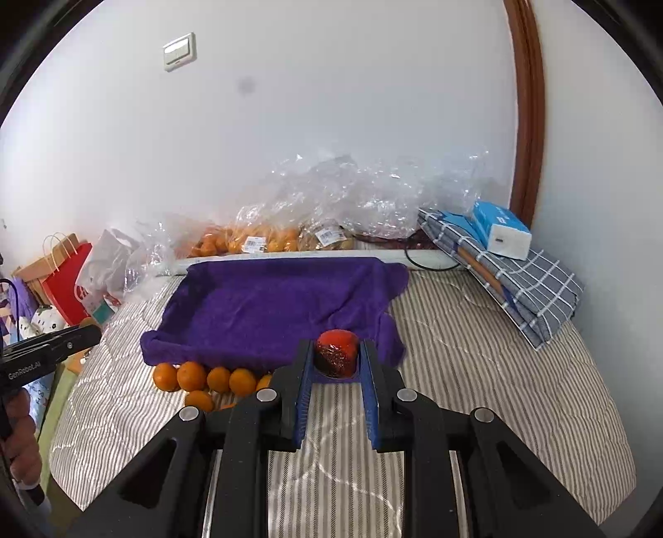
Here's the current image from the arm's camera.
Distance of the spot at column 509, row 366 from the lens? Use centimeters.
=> 26.4
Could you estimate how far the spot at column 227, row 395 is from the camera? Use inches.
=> 10.7
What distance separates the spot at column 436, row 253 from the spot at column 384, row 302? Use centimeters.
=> 17.0
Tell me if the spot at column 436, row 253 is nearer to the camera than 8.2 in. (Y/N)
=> N.
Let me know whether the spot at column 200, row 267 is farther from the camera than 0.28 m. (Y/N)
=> Y.
